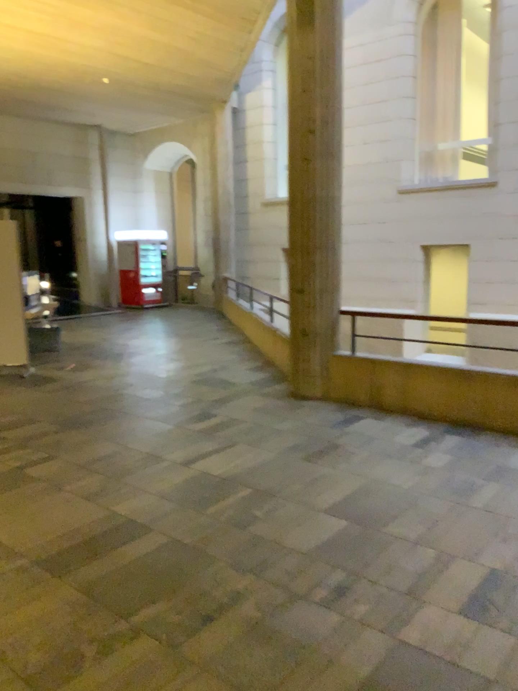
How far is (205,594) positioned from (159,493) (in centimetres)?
115

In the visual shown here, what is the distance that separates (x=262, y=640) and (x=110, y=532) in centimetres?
122

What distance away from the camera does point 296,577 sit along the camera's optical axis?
8.95ft

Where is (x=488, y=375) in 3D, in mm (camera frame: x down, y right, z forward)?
(315, 1946, 4875)

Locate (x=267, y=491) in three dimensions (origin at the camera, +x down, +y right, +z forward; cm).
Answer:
(98, 6, 370)

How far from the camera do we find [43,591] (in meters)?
2.63

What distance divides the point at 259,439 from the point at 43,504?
1749mm

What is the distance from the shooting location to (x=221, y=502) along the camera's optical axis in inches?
140

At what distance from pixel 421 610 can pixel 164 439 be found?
105 inches

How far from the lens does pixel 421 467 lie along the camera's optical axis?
4.03 m

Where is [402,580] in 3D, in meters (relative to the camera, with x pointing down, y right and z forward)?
(1.13, 0.67, 2.69)

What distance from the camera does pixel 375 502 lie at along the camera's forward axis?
3.51 m

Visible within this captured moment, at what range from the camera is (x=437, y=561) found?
2.84 meters

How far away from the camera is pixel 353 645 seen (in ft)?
7.40

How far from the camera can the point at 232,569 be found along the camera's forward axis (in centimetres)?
281

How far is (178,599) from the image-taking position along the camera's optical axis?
2570mm
